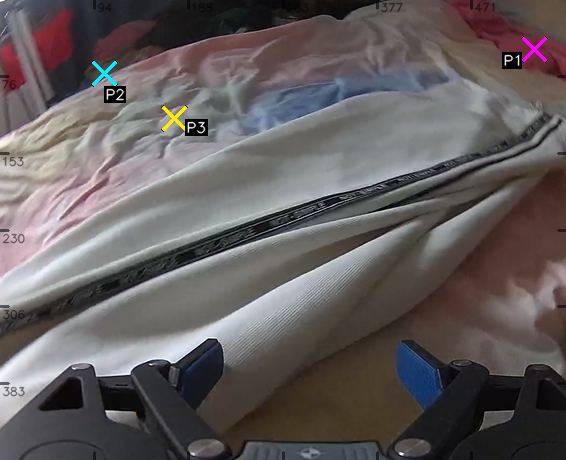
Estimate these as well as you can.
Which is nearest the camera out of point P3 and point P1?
point P3
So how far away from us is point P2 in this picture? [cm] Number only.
121.6
